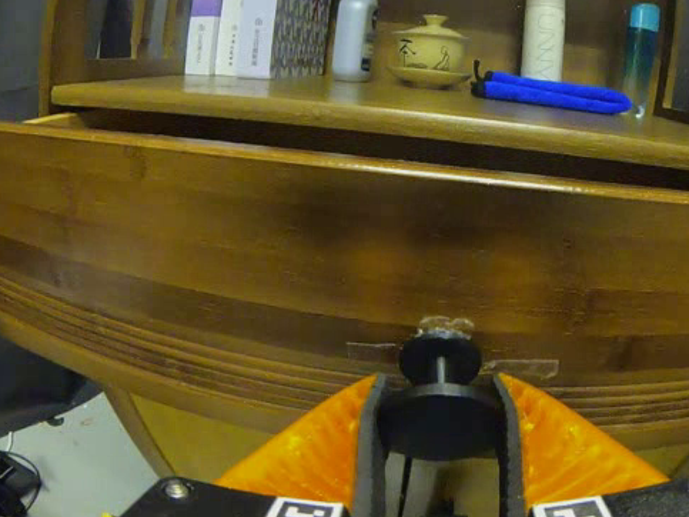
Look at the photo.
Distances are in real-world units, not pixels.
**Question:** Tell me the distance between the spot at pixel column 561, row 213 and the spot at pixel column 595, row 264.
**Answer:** around 24 mm

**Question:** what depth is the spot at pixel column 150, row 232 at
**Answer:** around 158 mm

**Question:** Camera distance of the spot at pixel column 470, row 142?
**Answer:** around 211 mm

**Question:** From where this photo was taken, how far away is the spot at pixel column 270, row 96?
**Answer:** around 237 mm

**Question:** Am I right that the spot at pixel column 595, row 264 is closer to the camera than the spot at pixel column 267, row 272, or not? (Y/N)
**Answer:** Y

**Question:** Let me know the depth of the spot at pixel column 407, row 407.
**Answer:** around 126 mm

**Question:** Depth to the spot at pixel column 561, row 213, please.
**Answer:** around 125 mm

